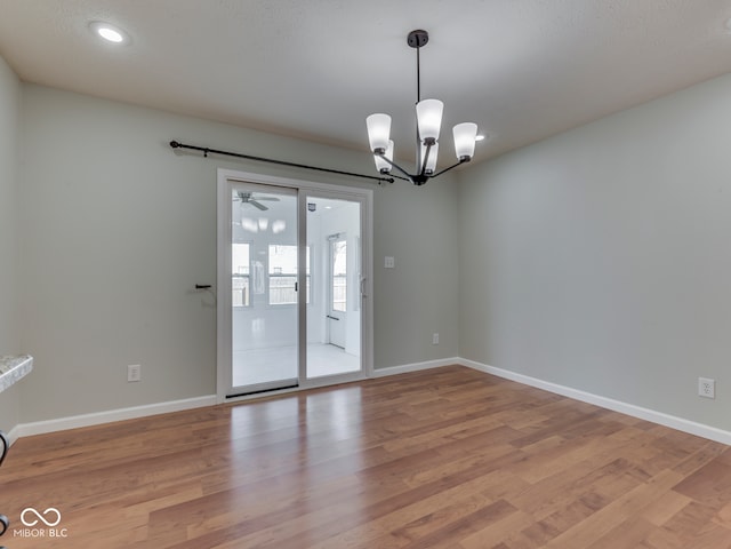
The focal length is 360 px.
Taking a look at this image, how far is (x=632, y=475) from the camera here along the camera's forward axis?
6.70 feet

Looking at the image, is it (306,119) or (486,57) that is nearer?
(486,57)

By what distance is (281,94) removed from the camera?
9.00 ft

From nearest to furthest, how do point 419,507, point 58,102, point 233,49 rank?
1. point 419,507
2. point 233,49
3. point 58,102

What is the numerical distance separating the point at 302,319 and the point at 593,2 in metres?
3.16

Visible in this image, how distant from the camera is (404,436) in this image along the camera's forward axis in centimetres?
254

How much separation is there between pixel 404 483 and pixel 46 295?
282 cm

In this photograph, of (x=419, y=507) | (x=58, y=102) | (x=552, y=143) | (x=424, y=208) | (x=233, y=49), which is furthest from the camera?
(x=424, y=208)

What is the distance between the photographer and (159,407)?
9.71ft

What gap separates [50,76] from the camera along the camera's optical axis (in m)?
2.48

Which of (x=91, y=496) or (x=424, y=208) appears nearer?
(x=91, y=496)

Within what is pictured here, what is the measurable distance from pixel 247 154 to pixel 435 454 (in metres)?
2.95

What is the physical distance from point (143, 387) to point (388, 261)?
2.64 metres

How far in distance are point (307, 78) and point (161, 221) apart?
5.49ft

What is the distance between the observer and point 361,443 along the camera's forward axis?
2.45 m

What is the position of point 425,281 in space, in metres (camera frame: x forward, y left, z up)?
(4.39, -0.74, -0.09)

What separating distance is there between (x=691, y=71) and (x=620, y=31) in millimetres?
862

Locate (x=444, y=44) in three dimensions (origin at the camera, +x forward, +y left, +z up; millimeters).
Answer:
(2137, -475, 1377)

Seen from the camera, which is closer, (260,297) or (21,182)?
(21,182)

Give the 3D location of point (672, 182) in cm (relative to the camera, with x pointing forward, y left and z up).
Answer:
(270, -231, 69)

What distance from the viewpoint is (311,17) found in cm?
193

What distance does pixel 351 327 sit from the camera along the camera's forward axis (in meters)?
4.18

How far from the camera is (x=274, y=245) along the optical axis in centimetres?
359
